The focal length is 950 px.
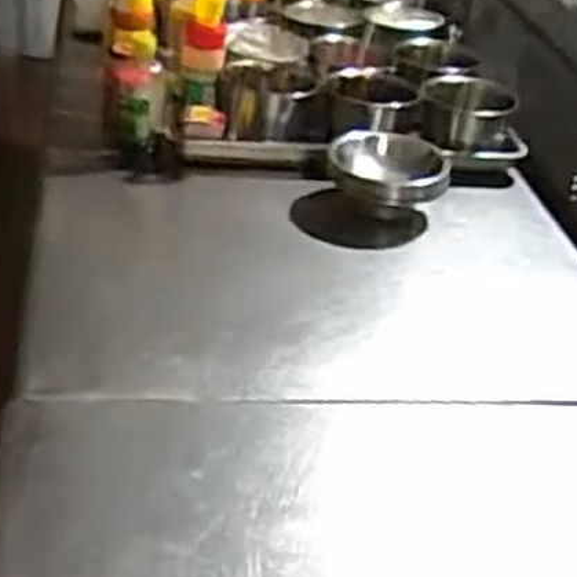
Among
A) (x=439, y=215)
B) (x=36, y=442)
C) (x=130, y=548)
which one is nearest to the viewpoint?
(x=130, y=548)

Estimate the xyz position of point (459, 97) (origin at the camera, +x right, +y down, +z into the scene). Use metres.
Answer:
(0.269, -0.297, 1.548)

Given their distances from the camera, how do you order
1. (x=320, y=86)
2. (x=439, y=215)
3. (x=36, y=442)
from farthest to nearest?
(x=320, y=86) > (x=439, y=215) > (x=36, y=442)

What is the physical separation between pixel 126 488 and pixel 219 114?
2.448ft

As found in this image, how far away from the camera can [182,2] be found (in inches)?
66.72

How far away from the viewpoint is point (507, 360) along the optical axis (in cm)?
113.8

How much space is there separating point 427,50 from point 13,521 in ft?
3.94

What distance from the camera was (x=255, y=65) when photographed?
1595 millimetres

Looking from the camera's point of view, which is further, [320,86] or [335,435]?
[320,86]

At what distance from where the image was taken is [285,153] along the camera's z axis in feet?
4.87

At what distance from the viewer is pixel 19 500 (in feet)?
2.79

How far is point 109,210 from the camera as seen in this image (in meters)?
1.41

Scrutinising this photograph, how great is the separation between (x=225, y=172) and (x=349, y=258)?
0.921 ft

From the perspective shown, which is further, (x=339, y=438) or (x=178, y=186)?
(x=178, y=186)

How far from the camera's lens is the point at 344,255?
4.384ft

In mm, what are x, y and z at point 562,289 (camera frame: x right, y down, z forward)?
(367, 4, 1282)

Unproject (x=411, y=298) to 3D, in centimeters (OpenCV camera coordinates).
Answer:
(15.7, 1.4, 122.7)

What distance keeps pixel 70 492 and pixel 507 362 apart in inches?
21.25

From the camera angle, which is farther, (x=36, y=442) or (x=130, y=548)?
(x=36, y=442)

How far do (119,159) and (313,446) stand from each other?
73.9cm

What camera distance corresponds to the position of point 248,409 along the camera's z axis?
3.275ft

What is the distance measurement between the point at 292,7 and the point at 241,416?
4.024 ft

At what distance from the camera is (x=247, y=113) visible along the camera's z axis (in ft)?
5.12
